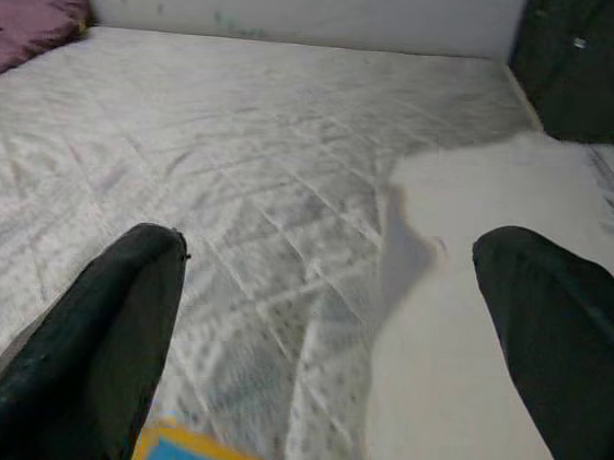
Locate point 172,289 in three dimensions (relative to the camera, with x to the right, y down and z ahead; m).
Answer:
(-0.028, 0.012, 0.092)

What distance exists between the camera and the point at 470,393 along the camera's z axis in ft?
0.88

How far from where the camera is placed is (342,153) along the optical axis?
78.0 cm

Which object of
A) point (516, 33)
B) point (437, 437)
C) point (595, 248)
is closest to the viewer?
point (437, 437)

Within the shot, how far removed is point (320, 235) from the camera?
0.60 metres

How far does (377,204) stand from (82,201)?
43.0cm

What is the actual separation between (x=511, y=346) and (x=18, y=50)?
136.1cm

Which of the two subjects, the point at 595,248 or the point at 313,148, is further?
the point at 313,148

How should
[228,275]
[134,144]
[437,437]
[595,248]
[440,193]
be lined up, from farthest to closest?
[134,144] > [228,275] > [440,193] > [595,248] > [437,437]

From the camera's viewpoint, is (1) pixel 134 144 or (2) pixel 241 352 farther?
(1) pixel 134 144

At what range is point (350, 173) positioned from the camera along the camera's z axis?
732 millimetres

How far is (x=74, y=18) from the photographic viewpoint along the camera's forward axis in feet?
4.18

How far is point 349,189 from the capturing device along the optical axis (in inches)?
27.31

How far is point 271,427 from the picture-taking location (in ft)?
1.30

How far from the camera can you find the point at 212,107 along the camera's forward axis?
0.92 metres

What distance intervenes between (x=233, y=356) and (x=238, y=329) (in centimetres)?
3.4

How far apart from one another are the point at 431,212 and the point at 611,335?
37.0 centimetres

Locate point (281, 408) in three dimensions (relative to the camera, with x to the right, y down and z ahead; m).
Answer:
(-0.023, 0.163, 0.411)

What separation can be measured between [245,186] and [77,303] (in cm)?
63.0

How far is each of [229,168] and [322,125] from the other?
0.776ft

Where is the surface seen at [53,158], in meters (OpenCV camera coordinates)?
(-0.425, -0.119, 0.732)

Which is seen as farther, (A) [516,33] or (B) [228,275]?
(A) [516,33]

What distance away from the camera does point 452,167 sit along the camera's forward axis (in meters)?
0.49
